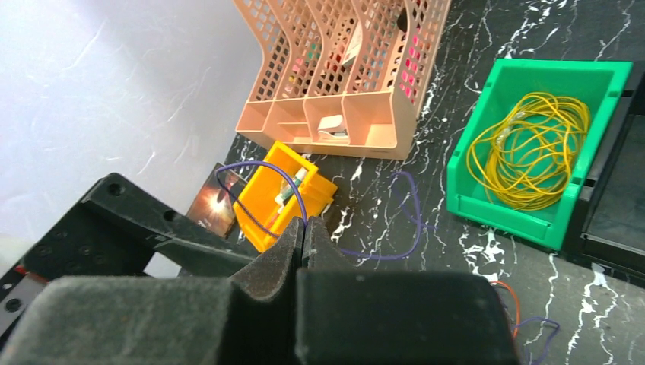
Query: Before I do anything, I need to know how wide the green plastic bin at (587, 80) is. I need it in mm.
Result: 120 mm
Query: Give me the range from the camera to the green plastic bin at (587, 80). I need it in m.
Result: 0.328 m
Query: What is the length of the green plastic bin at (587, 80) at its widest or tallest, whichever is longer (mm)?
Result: 183 mm
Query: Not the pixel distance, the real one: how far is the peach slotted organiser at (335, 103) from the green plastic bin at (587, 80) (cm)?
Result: 31.1 cm
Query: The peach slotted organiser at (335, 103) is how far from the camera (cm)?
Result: 51.5 cm
